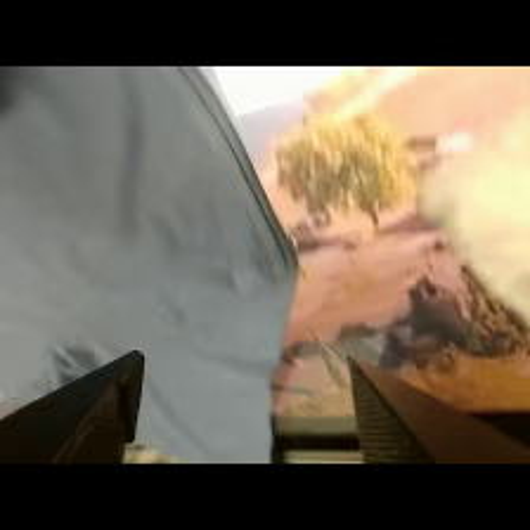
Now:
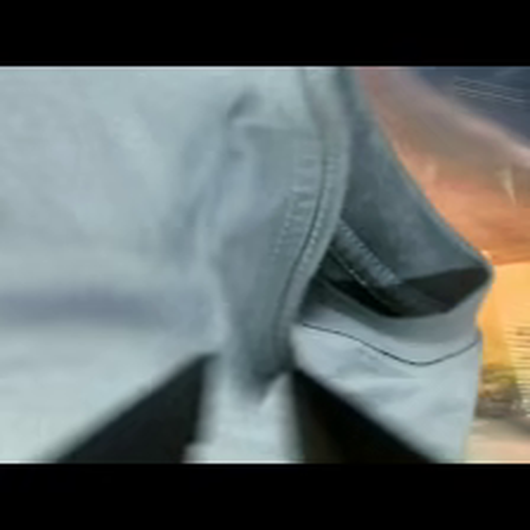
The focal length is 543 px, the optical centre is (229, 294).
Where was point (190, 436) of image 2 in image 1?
on the gripper
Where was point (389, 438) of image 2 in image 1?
on the gripper
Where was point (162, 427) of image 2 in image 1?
on the gripper
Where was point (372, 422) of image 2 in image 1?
on the gripper
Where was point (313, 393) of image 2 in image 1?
on the gripper
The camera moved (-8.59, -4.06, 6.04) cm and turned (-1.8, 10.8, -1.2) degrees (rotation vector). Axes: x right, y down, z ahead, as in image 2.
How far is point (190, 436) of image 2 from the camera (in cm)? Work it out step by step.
Same point in image 1: it moves with the camera, so can't triangulate
Estimated depth ≈ 12.1 cm
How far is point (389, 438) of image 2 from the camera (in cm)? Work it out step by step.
Same point in image 1: it moves with the camera, so can't triangulate
Estimated depth ≈ 10.8 cm
